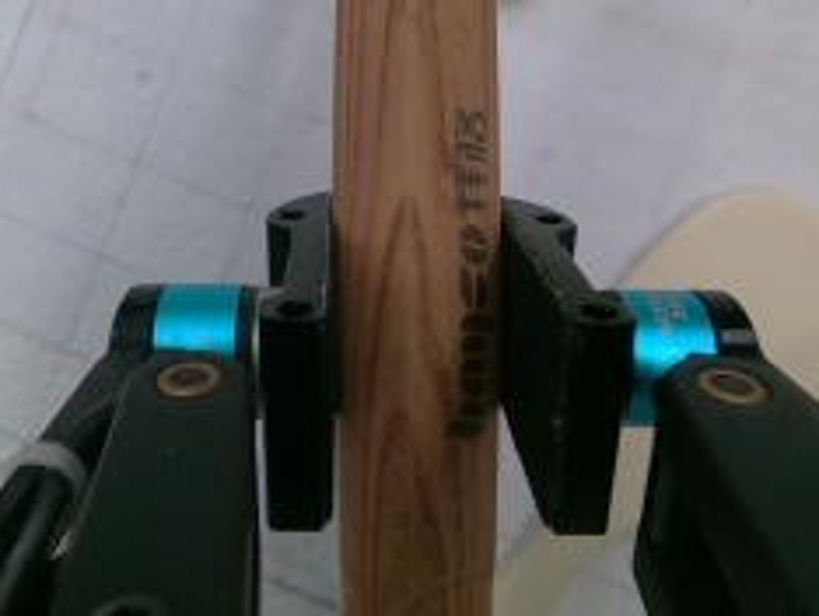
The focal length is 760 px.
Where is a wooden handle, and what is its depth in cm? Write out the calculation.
Location: (414, 75)
Opposite edges: (337, 224), (495, 224)
Span in pixels = 495 - 337 = 158 px
Actual span ≈ 1.9 cm
Distance from the camera = focal length × actual span / span in pixels = 760 × 1.9 / 158 = 9.1 cm
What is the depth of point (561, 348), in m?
0.073
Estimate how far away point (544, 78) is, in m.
0.142
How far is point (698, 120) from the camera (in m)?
0.141
